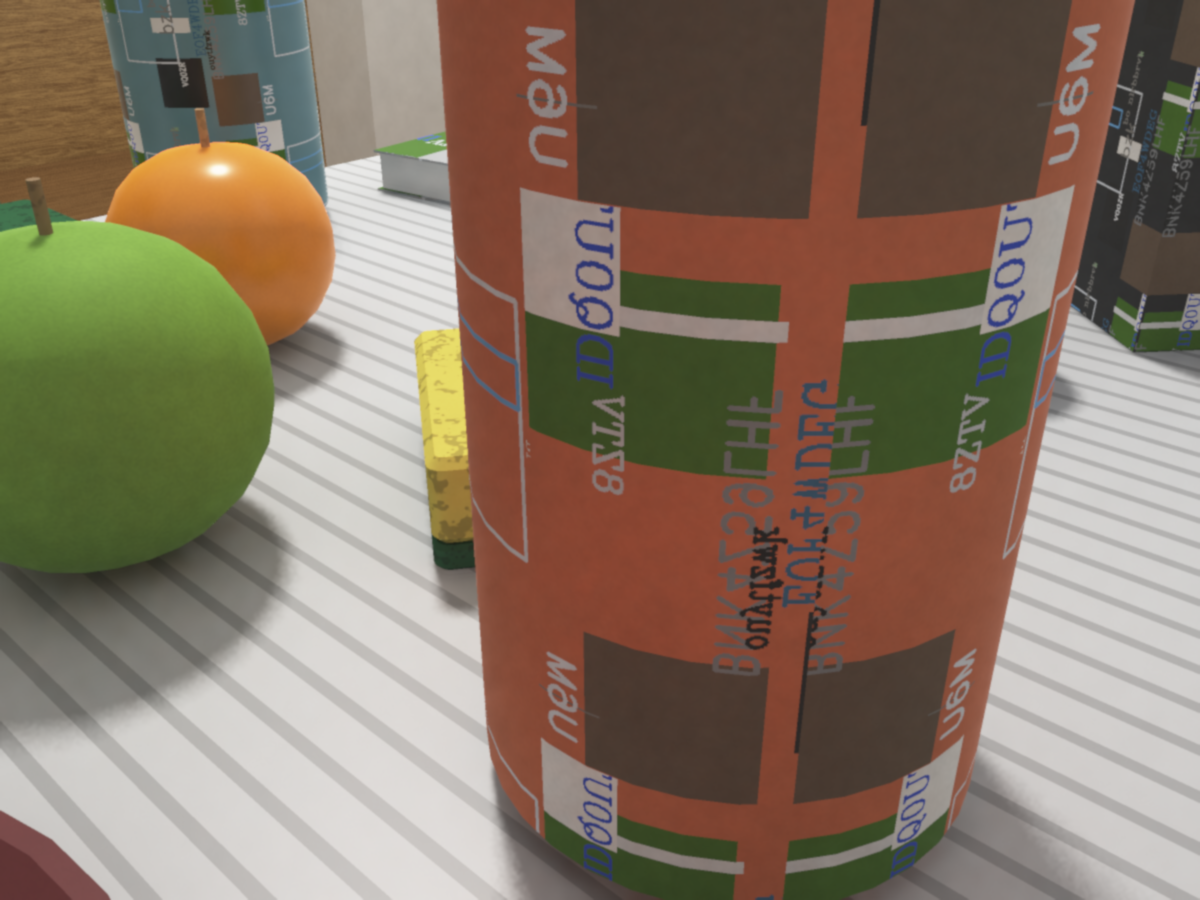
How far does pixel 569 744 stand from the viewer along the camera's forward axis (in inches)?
5.56

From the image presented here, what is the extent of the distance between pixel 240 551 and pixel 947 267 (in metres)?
0.171

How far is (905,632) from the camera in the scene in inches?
4.96

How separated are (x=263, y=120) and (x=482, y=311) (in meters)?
0.317

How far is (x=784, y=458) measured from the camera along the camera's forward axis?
112 mm

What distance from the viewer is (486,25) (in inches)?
4.20

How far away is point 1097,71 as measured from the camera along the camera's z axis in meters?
0.106

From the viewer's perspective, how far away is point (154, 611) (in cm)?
21.2

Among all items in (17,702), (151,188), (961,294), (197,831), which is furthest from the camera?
(151,188)

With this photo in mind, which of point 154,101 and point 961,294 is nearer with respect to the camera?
point 961,294

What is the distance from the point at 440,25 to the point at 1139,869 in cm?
14.7

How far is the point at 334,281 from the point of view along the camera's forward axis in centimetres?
38.1

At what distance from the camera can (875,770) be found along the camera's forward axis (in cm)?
13.6

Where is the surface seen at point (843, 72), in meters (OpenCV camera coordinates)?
(0.021, -0.032, 0.094)

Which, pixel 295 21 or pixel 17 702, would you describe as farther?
pixel 295 21

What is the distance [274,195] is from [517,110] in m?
0.210

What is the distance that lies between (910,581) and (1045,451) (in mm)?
165

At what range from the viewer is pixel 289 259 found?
30.0 cm

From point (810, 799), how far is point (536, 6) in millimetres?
96

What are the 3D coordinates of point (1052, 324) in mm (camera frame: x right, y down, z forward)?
(50, -14, 120)

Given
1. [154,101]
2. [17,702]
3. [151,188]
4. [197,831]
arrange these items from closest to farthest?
[197,831]
[17,702]
[151,188]
[154,101]

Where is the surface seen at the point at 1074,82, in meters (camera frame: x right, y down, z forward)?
(0.045, -0.035, 0.103)
